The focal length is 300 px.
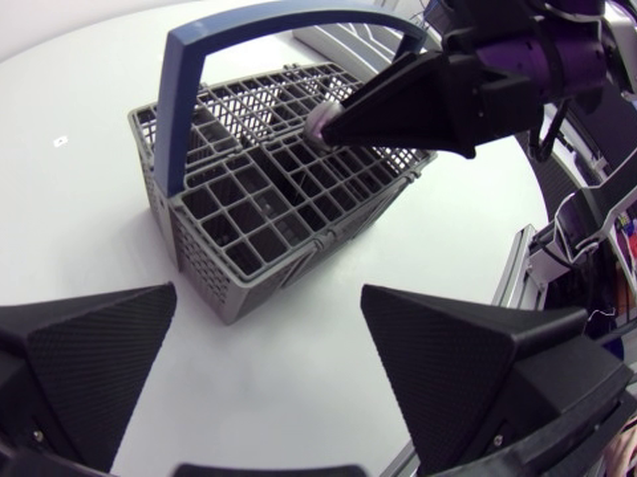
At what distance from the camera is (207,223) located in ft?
0.50

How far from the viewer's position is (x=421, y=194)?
40.9cm

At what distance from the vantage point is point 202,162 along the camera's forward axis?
16.3 centimetres

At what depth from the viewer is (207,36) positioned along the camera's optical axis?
0.08m

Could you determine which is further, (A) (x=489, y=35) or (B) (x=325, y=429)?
(B) (x=325, y=429)

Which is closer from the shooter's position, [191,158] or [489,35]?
[489,35]

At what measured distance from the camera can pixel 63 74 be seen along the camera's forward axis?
29.6cm

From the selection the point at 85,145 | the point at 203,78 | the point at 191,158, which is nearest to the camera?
the point at 191,158

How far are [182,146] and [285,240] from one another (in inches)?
2.84

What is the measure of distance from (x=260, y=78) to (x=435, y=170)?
13.10 inches

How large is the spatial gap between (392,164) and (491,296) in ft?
0.91

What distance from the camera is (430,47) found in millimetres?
1148

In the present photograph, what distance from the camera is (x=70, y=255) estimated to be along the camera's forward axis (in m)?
0.21

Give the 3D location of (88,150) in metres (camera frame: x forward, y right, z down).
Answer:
(0.261, -0.262, -0.100)

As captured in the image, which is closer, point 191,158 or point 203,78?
point 191,158

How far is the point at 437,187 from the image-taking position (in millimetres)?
431

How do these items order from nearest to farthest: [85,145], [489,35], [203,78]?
[489,35] < [85,145] < [203,78]

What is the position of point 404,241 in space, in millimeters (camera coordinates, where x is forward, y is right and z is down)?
(353, 103, 5)

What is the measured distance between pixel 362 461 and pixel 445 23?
153.0 cm

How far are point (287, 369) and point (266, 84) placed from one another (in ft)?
0.79

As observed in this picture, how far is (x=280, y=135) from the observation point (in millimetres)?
193

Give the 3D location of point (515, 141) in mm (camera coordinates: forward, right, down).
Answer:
(702, 583, -260)

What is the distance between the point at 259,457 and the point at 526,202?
657 mm
